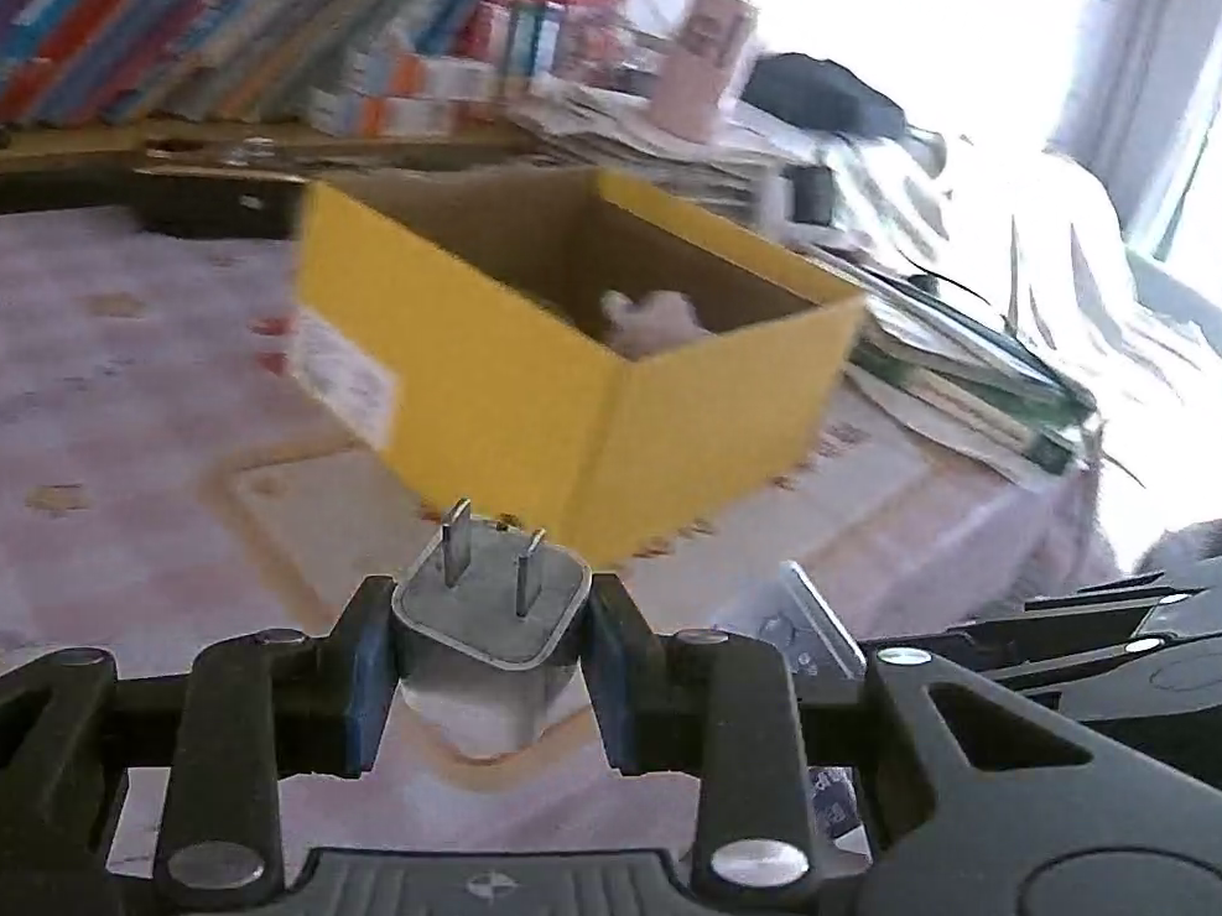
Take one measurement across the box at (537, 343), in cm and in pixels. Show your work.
Real size ≈ 31.5 cm
Opposite edges: (298, 256), (812, 444)
Apparent size = sqrt((812 - 298)^2 + (444 - 256)^2) = 547 px
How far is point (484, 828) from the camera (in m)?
0.283
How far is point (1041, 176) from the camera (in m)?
2.327
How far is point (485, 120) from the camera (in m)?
0.988
